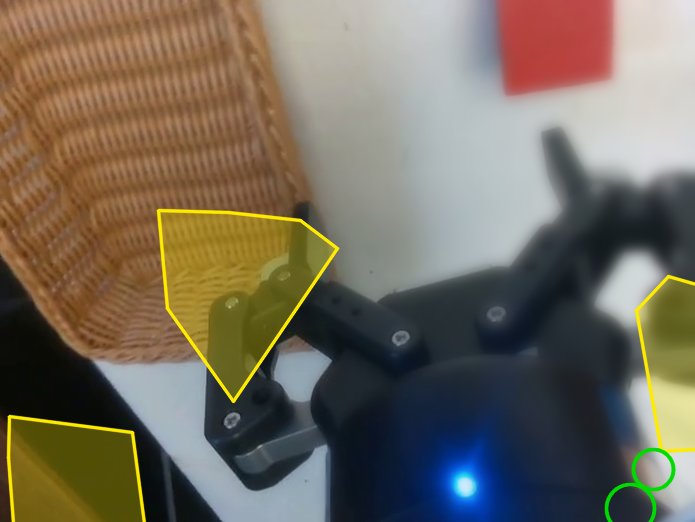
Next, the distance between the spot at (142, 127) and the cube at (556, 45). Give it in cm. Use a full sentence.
The estimated distance from the cube at (556, 45) to the spot at (142, 127) is 23.9 cm.
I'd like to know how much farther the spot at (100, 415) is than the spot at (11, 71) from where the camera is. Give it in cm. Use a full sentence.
The additional distance from the camera to the spot at (100, 415), beyond the spot at (11, 71), is 38.5 cm.
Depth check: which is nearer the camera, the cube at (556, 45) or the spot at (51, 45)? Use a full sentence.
Weighing the cube at (556, 45) against the spot at (51, 45) for camera distance, the nearer is the cube at (556, 45).
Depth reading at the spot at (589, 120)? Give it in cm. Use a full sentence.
Looking through the camera, the spot at (589, 120) is about 37.4 cm away.
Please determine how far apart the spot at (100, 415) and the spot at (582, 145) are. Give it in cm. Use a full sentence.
The distance separating the spot at (100, 415) and the spot at (582, 145) is roughly 61.7 cm.
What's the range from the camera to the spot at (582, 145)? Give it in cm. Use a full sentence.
Seen from the camera, the spot at (582, 145) lies at a depth of 38.5 cm.
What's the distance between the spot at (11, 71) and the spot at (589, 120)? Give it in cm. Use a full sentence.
The spot at (589, 120) lies at a distance from the spot at (11, 71) of about 33.0 cm.
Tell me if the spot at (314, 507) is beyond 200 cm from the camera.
no
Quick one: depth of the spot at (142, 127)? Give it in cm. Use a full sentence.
The spot at (142, 127) has a depth from the camera of 39.7 cm.
